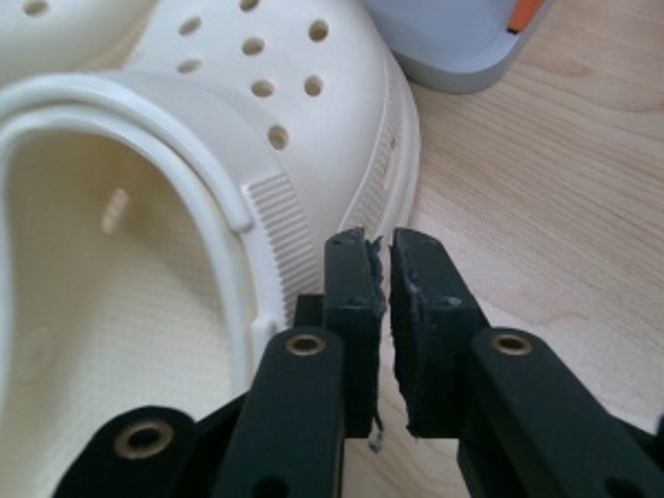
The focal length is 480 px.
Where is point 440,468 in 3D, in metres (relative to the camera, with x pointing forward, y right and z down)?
(0.153, 0.035, 0.070)

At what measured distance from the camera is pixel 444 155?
0.647ft

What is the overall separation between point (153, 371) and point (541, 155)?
0.555 feet

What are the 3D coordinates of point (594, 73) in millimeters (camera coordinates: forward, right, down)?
(200, 112, -75)

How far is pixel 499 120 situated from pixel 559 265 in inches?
2.66

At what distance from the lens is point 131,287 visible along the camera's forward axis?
181mm

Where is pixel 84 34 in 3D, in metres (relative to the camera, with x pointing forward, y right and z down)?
(0.182, -0.094, -0.082)

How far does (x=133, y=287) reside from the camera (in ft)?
0.59

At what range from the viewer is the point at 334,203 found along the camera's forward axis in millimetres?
126

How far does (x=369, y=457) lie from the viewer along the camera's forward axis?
158 millimetres

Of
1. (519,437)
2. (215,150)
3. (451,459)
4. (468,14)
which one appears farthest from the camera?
(468,14)

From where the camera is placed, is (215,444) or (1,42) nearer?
(215,444)

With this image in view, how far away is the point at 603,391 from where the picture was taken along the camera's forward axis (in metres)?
0.15

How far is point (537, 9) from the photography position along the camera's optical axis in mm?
197

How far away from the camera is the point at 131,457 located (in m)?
0.05

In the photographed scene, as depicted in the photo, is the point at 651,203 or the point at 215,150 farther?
the point at 651,203

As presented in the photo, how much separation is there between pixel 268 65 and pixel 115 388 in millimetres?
123

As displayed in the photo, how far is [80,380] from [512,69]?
21.4 centimetres

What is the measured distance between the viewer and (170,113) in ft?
0.30

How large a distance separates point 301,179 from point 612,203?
0.414 feet

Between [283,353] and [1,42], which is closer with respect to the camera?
[283,353]

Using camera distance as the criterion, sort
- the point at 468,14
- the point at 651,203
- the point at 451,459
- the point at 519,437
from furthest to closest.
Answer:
the point at 468,14, the point at 651,203, the point at 451,459, the point at 519,437

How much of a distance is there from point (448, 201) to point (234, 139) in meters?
0.11
